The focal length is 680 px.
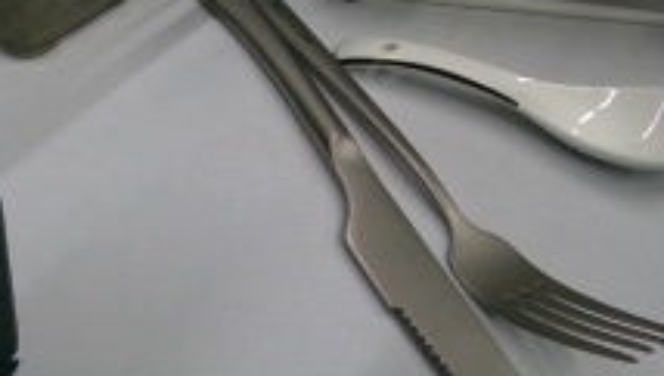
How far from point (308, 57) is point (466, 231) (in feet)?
0.29

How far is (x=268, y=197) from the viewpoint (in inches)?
7.99

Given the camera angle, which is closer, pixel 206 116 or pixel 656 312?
pixel 656 312

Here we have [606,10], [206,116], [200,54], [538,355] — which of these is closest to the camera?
[538,355]

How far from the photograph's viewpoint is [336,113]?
0.23 meters

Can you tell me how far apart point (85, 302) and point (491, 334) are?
0.350ft

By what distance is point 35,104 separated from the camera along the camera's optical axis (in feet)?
0.70

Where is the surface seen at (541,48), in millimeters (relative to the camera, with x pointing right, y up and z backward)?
(86, 58, -286)

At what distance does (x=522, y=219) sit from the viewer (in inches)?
8.48

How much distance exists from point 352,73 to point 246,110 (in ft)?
0.15

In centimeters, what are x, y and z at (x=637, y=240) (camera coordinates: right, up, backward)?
(9.5, -1.6, -21.8)

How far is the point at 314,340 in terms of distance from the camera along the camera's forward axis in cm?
17.3

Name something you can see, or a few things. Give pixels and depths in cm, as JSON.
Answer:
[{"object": "white ceramic spoon", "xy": [615, 122], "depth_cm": 24.2}, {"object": "steel fork", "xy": [488, 262], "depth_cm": 19.7}, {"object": "long steel knife", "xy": [429, 284], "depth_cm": 18.8}]

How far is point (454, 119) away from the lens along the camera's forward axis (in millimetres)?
243

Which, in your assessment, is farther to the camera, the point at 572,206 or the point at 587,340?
the point at 572,206

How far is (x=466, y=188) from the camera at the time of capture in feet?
0.72

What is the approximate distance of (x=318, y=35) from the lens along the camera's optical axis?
0.27m

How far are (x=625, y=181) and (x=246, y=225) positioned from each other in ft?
0.43
